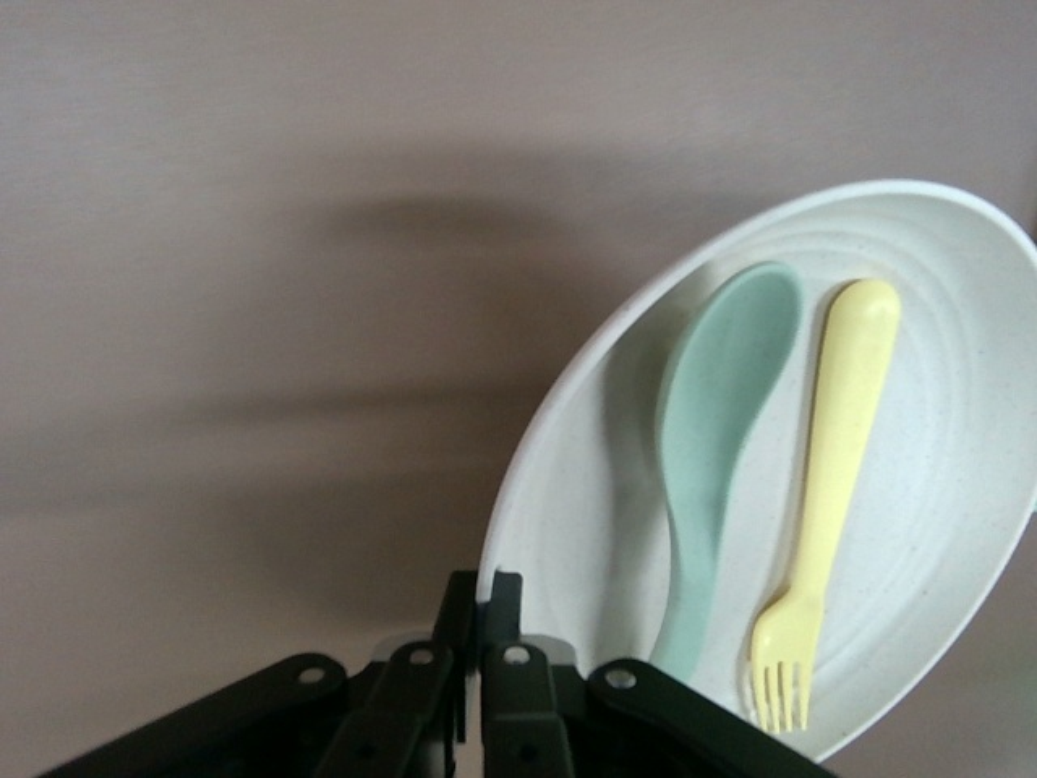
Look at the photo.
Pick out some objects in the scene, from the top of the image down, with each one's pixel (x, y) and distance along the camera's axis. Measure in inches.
- yellow fork: [859, 334]; 7.1 in
- green spoon: [718, 376]; 6.5 in

